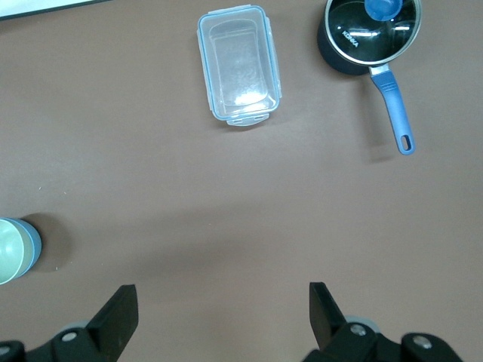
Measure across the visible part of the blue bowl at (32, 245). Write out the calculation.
Physical span ≈ 11.9 cm
Edge pixels: (20, 219), (20, 276)
Span in pixels = 276 - 219 = 57 px
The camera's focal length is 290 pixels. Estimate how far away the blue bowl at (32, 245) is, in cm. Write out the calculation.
Depth = focal length * physical span / span in pixels = 290 * 11.9 / 57 = 60.5 cm
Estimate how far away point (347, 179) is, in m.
0.63
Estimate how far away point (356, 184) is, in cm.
63.3
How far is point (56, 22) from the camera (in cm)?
63.0
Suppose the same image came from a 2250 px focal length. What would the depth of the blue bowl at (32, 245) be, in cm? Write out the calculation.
Depth = focal length * physical span / span in pixels = 2250 * 11.9 / 57 = 469.7 cm
